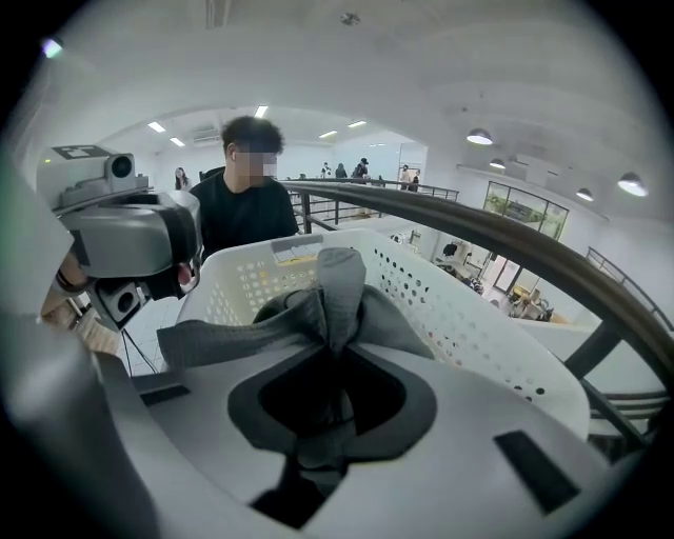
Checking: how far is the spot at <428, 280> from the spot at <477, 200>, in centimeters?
717.2 cm

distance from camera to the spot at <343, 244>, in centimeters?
25.4 cm

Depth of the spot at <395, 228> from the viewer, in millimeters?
3614 mm

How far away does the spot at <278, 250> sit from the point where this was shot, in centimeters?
21.4 cm

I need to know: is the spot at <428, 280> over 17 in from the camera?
Nope

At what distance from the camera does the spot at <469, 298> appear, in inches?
5.1 in

